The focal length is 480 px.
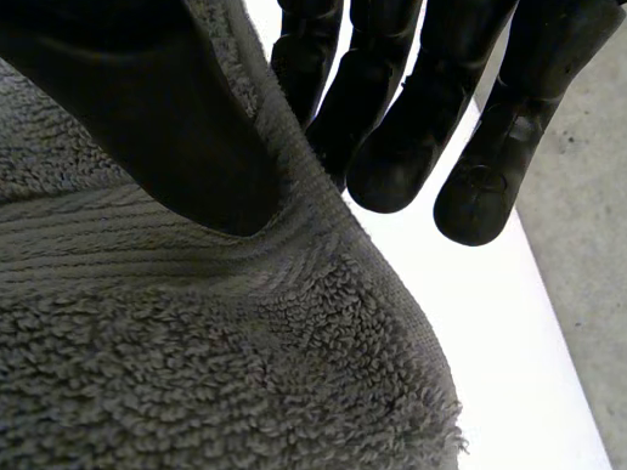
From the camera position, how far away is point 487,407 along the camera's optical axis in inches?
15.71

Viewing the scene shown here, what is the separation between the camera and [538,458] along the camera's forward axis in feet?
1.377

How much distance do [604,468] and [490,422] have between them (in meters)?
0.194

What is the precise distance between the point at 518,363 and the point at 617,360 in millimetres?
125

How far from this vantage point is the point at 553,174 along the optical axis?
50.4cm

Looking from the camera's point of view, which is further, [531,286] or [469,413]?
[531,286]

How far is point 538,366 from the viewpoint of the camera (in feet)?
1.512

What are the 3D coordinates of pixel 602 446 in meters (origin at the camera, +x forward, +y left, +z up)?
(0.490, -0.305, -0.223)

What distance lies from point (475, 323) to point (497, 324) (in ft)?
0.106

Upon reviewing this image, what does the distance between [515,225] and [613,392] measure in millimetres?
200

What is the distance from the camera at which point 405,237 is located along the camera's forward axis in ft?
1.314

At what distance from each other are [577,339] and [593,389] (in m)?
0.055

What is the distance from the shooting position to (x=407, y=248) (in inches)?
15.67

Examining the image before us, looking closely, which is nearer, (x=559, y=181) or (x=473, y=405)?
(x=473, y=405)

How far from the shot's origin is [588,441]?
18.78 inches

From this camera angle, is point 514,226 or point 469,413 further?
point 514,226

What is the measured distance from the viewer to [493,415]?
0.400 metres

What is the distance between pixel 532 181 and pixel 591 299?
138 mm

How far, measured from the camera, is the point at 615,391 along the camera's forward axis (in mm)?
482

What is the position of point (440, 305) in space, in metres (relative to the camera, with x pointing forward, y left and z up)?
(0.401, -0.107, -0.059)

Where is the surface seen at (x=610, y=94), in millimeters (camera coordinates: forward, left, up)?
(462, -290, 138)
